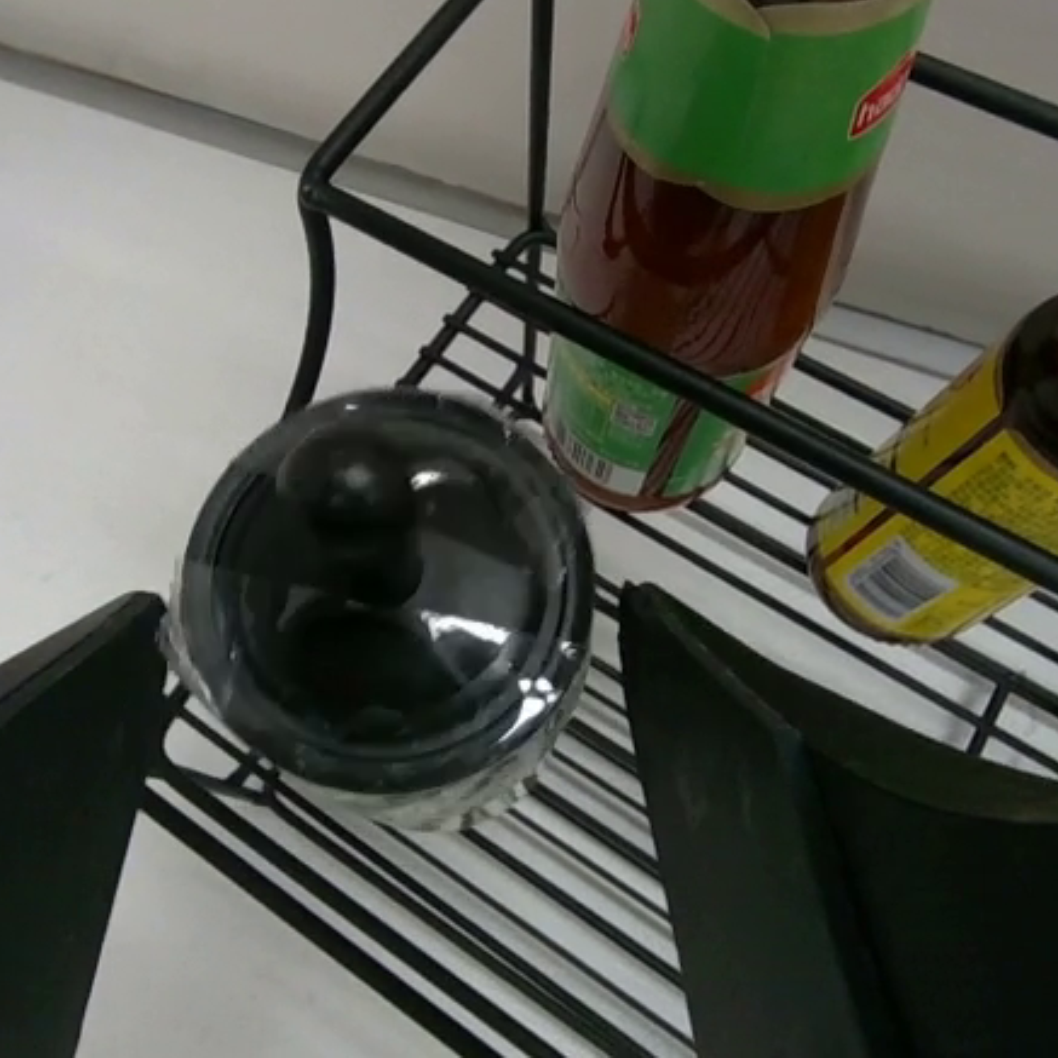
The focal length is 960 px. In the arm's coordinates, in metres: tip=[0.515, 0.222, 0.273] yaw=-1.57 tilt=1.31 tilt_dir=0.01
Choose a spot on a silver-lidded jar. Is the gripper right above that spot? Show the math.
Silver-lidded jar: at (381, 621)
Spot straight below the gripper: (392, 607)
Gap right in the picture: about 0.000 m
Gap up in the picture: about -0.006 m
Picture right, in the arm's axes = (cos(yaw), sin(yaw)) = (cos(-1.57), sin(-1.57)) = (0.001, -1.000)
Picture up, in the arm's axes = (-sin(yaw), cos(yaw)) = (1.000, 0.001)
Move = gap right * picture right + gap up * picture up = 0.000 * (0.001, -1.000) + (-0.006) * (1.000, 0.001) = (-0.006, 0.000) m
Goal = tip + move = (0.515, 0.222) + (-0.006, 0.000) = (0.509, 0.222) m
Distance to move = sqrt((-0.006)^2 + 0.000^2) = 0.006 m
Lined up (within 0.02 m)? 0.006 < 0.02, so yes
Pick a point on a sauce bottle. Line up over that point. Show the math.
Sauce bottle: at (778, 10)
Spot straight below the gripper: (392, 607)
Gap right in the picture: about 0.052 m
Gap up in the picture: about 0.051 m
Picture right, in the arm's axes = (cos(yaw), sin(yaw)) = (cos(-1.57), sin(-1.57)) = (0.001, -1.000)
Picture up, in the arm's axes = (-sin(yaw), cos(yaw)) = (1.000, 0.001)
Move = gap right * picture right + gap up * picture up = 0.052 * (0.001, -1.000) + 0.051 * (1.000, 0.001) = (0.051, -0.052) m
Goal = tip + move = (0.515, 0.222) + (0.051, -0.052) = (0.566, 0.170) m
Distance to move = sqrt(0.051^2 + (-0.052)^2) = 0.073 m
Lined up to begin with (within 0.02 m)? 0.073 >= 0.02, so no
